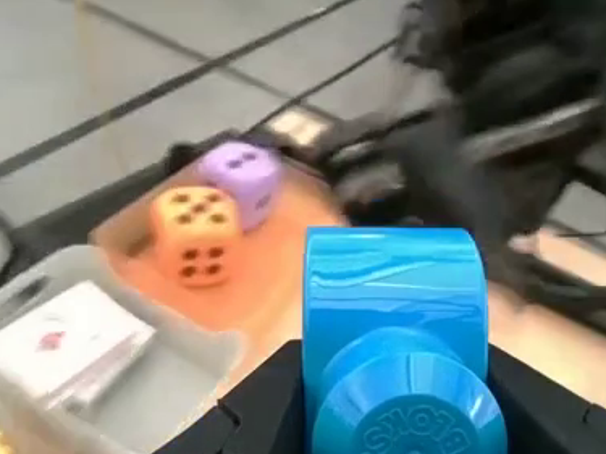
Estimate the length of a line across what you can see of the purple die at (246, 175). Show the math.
Actual size ≈ 8.9 cm
Edges: (221, 144), (267, 200)
Size in pixels = √((267 - 221)² + (200 - 144)²) = 72 px
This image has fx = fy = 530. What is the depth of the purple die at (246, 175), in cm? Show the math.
Depth = focal length · actual size / size in pixels = 530 · 8.9 / 72 = 65.5 cm
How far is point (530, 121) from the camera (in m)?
0.213
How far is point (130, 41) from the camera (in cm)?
276.6
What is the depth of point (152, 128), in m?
2.247
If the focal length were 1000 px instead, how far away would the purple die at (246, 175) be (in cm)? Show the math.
Depth = focal length · actual size / size in pixels = 1000 · 8.9 / 72 = 123.6 cm
